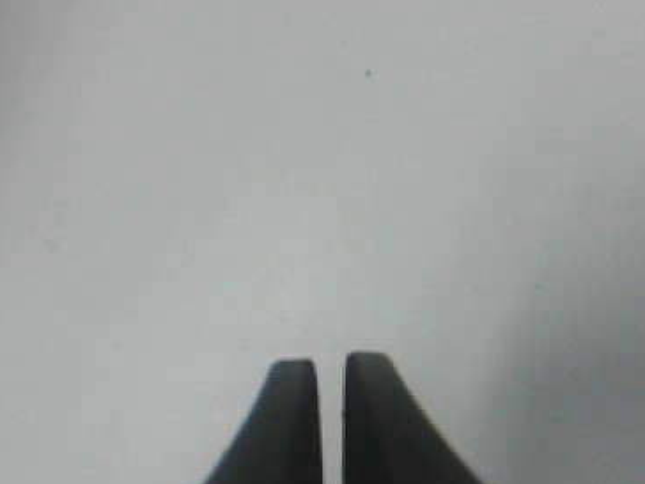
pixel <162, 181> range from camera ... 23.9 cm.
pixel <525, 23> camera depth ... 22.1 cm.
pixel <520, 451> camera depth ... 21.1 cm.
